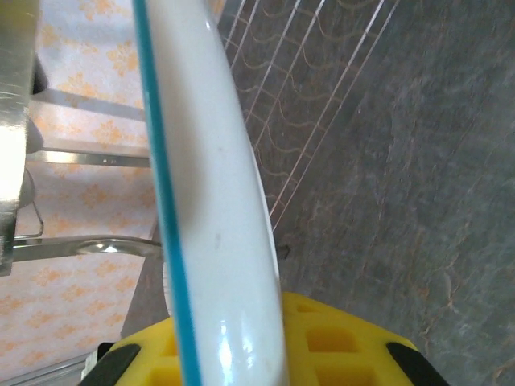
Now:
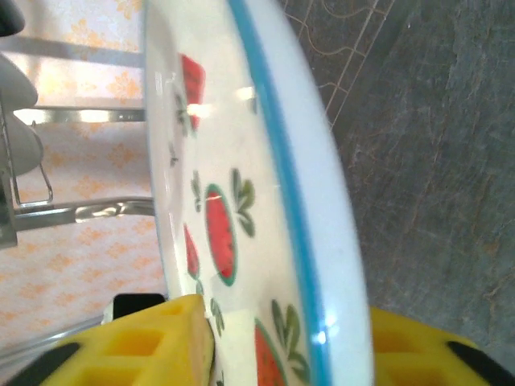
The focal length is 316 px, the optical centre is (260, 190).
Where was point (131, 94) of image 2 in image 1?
[113, 140]
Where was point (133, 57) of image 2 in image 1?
[120, 108]
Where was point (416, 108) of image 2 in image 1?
[365, 175]
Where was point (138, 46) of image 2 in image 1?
[127, 99]
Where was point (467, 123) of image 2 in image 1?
[403, 189]
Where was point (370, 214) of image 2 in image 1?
[327, 261]
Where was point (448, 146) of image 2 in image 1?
[389, 207]
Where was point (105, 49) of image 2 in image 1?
[95, 99]
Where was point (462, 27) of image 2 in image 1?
[397, 117]
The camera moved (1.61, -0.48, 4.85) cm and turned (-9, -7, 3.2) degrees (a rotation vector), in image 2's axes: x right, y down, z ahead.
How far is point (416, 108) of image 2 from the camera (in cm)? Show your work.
Same point in image 1: (365, 175)
Lens distortion: small
Corrected for the turn = (365, 175) rotated by (9, 7, -3.2) degrees = (410, 115)
Disparity in y = 115 - 108 = 7 px, too small to triangulate
Depth by eye ≈ 31.4 cm
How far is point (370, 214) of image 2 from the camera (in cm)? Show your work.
Same point in image 1: (327, 261)
Lens distortion: small
Corrected for the turn = (327, 261) rotated by (9, 7, -3.2) degrees = (369, 207)
Disparity in y = 207 - 214 = -7 px, too small to triangulate
Depth by eye ≈ 37.3 cm
